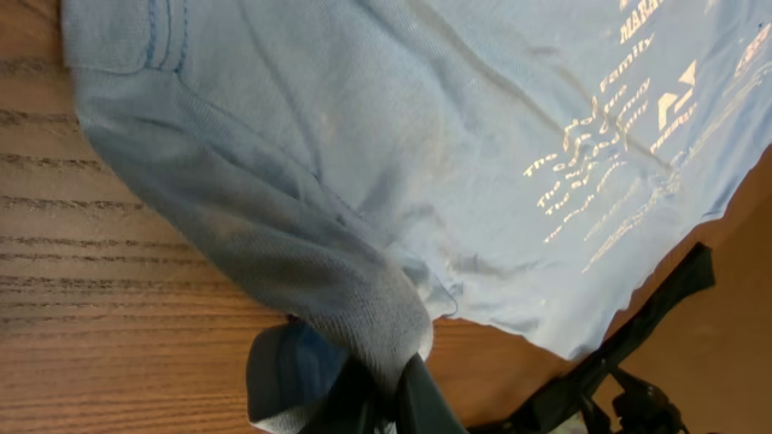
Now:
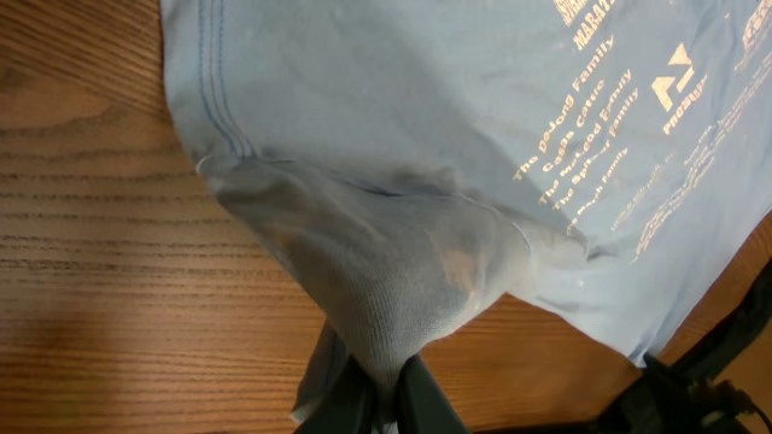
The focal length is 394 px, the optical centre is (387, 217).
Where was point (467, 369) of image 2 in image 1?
hidden
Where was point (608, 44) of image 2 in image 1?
[646, 43]
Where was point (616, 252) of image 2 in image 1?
[573, 262]
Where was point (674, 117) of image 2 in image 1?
[662, 138]
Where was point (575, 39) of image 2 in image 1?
[623, 28]
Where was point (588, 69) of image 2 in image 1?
[619, 68]
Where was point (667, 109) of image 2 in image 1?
[660, 128]
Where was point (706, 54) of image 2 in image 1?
[708, 77]
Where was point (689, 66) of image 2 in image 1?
[691, 87]
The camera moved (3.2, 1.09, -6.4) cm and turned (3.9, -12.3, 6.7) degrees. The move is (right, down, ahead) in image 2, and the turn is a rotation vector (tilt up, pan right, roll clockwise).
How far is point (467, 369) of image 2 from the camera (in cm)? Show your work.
Same point in image 1: hidden, so can't triangulate
Estimated depth ≈ 35.5 cm
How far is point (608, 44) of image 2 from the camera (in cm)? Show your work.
Same point in image 1: (646, 43)
Lens distortion: small
Without the rotation = (646, 43) rotated by (-3.9, 12.3, -6.7) degrees = (751, 8)
Disparity in x = 751 - 608 = 143 px
Pixels from centre = 751 - 387 = 364 px
Depth = (focal length × move right - pixels from centre × move ahead) / disparity = (394 × 3.2 - 364 × (-6.4)) / 143 = (1260.8 - (-2329.6)) / 143 = 3590.4 / 143 = 25.1 cm
